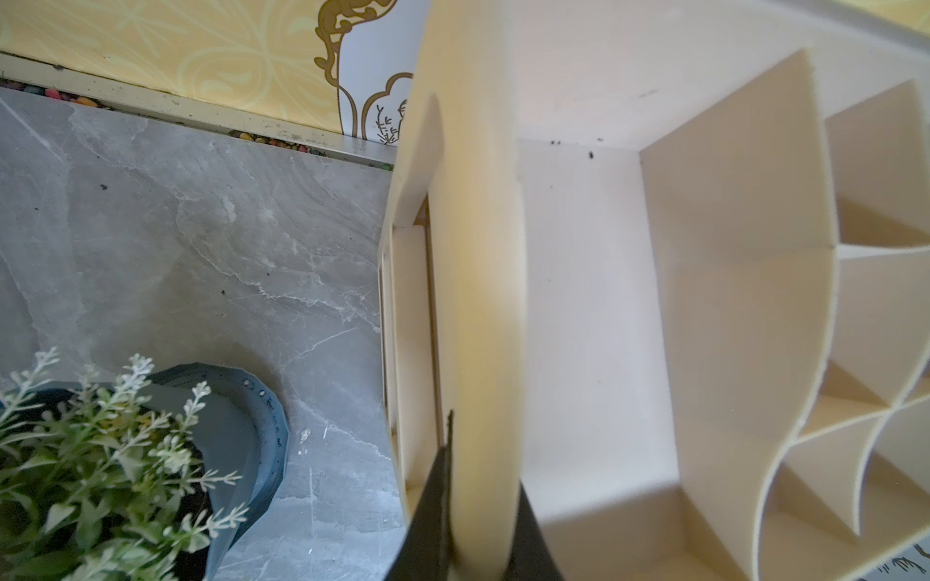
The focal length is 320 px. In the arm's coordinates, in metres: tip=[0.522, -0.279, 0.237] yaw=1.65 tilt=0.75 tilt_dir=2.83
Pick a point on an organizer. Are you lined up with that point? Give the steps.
Organizer: at (596, 285)
Where the gripper would land if lowered vertically: (387, 390)
Offset right in the picture ≈ 0.069 m
Offset up in the picture ≈ 0.059 m
Picture right, in the arm's axes = (cos(yaw), sin(yaw)) = (cos(1.65), sin(1.65)) = (-0.079, 0.997)
Picture up, in the arm's axes = (-sin(yaw), cos(yaw)) = (-0.997, -0.079)
Move = offset right * picture right + offset up * picture up = 0.069 * (-0.079, 0.997) + 0.059 * (-0.997, -0.079) = (-0.064, 0.064) m
Target = tip + move = (0.522, -0.279) + (-0.064, 0.064) = (0.458, -0.215) m
Length of the move = sqrt((-0.064)^2 + 0.064^2) = 0.091 m
Lined up (within 0.02 m)? 0.091 >= 0.02, so no
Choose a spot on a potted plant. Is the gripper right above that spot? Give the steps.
Potted plant: at (111, 481)
Where the gripper would land if lowered vertically: (387, 390)
Offset right in the picture ≈ -0.124 m
Offset up in the picture ≈ -0.016 m
Picture right, in the arm's axes = (cos(yaw), sin(yaw)) = (cos(1.65), sin(1.65)) = (-0.079, 0.997)
Picture up, in the arm's axes = (-sin(yaw), cos(yaw)) = (-0.997, -0.079)
Move = offset right * picture right + offset up * picture up = -0.124 * (-0.079, 0.997) + (-0.016) * (-0.997, -0.079) = (0.026, -0.122) m
Target = tip + move = (0.522, -0.279) + (0.026, -0.122) = (0.548, -0.401) m
Length of the move = sqrt(0.026^2 + (-0.122)^2) = 0.125 m
Lined up (within 0.02 m)? 0.125 >= 0.02, so no
